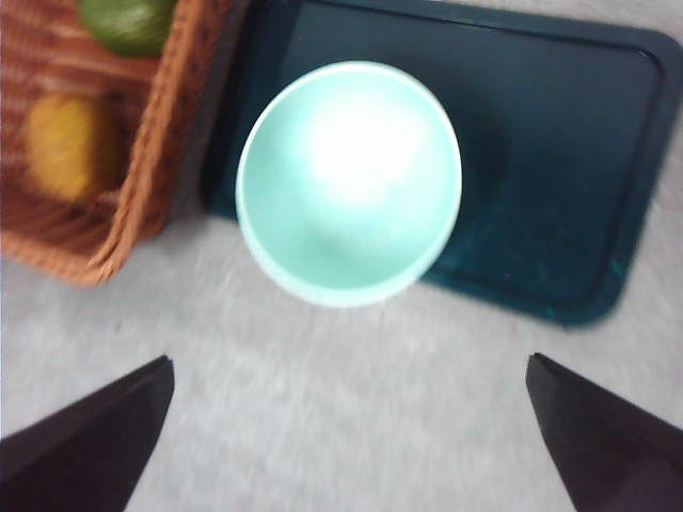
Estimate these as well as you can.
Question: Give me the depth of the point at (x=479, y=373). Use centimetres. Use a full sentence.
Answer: The camera sees the point at (x=479, y=373) at a depth of 27.6 cm.

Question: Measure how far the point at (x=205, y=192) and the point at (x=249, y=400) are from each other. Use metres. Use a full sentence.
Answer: The distance of the point at (x=205, y=192) from the point at (x=249, y=400) is about 0.143 m.

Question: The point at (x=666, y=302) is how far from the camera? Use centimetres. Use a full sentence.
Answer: Along the camera's viewing axis, the point at (x=666, y=302) is 25.0 cm out.

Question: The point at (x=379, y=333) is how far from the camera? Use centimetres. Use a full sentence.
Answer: The camera sees the point at (x=379, y=333) at a depth of 29.5 cm.

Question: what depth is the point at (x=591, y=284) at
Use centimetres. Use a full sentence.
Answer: Along the camera's viewing axis, the point at (x=591, y=284) is 25.7 cm out.

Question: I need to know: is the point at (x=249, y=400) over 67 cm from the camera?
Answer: No

